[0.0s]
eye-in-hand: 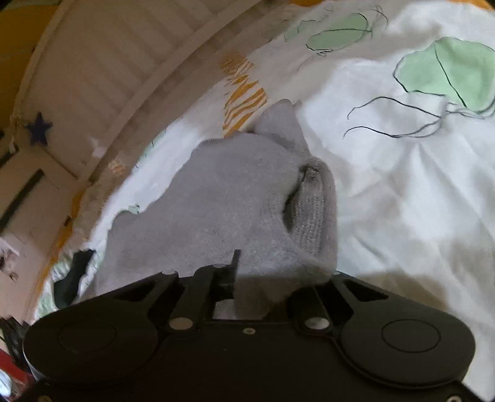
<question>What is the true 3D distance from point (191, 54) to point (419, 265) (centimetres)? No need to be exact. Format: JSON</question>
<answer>{"estimate_cm": 113}</answer>
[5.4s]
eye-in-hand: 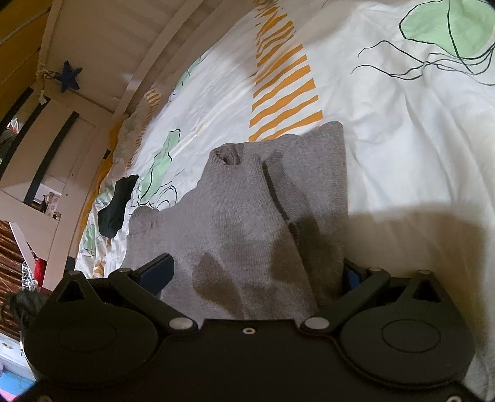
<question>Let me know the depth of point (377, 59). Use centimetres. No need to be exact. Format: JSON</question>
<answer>{"estimate_cm": 14}</answer>
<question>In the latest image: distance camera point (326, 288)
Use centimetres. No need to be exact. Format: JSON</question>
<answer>{"estimate_cm": 10}</answer>
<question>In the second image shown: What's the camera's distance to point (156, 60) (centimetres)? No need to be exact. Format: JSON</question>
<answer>{"estimate_cm": 102}</answer>
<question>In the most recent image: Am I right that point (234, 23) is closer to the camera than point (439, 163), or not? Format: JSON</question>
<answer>{"estimate": false}</answer>
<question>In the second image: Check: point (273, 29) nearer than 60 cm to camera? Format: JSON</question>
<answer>{"estimate": true}</answer>
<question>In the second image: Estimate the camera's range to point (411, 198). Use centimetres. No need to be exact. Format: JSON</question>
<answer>{"estimate_cm": 9}</answer>
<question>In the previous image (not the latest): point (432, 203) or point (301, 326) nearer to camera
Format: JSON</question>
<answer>{"estimate": "point (301, 326)"}</answer>
